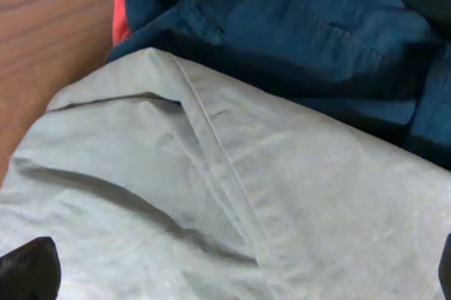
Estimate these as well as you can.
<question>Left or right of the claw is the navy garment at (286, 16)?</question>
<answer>Right.</answer>
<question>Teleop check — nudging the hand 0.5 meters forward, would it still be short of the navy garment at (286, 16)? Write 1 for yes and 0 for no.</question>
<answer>0</answer>
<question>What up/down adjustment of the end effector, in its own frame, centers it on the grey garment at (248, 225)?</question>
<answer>Down: 7.3 centimeters.</answer>
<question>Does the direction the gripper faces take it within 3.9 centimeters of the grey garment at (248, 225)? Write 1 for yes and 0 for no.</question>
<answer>0</answer>
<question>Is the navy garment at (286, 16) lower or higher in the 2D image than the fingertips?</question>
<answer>Higher.</answer>
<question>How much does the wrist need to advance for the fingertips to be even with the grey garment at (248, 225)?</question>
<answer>10.7 centimeters.</answer>
